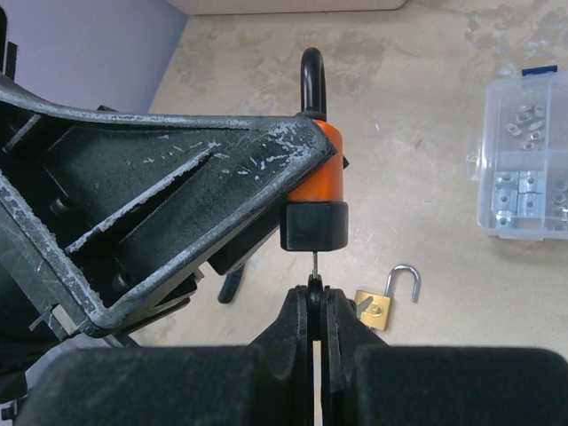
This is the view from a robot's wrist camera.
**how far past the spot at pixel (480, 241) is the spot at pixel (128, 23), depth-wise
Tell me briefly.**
Something like 30.0 cm.

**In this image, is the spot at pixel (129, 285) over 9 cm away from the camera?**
yes

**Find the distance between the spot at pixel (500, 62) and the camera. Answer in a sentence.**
That's 35.7 cm.

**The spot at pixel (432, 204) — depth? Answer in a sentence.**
The camera is 36.4 cm from the spot at pixel (432, 204).

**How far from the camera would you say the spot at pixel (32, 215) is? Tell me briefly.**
Close to 11.4 cm.

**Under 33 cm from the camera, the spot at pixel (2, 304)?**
yes

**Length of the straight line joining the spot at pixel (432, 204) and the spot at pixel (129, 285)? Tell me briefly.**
31.3 cm or so.

